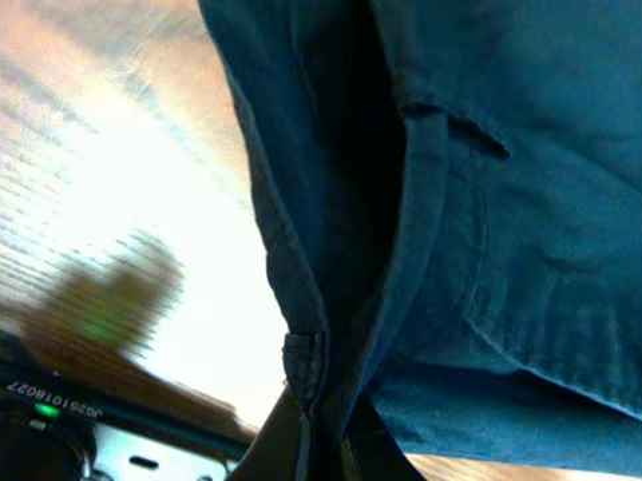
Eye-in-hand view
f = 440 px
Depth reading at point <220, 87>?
20.9 centimeters

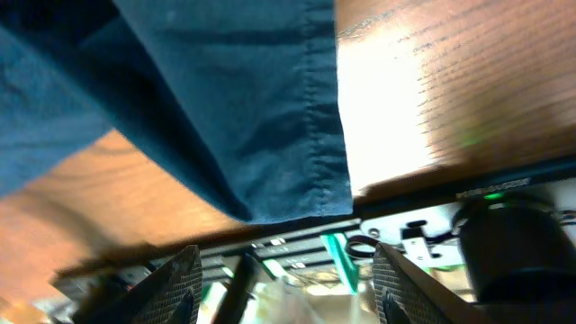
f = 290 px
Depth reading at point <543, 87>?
17.9 centimeters

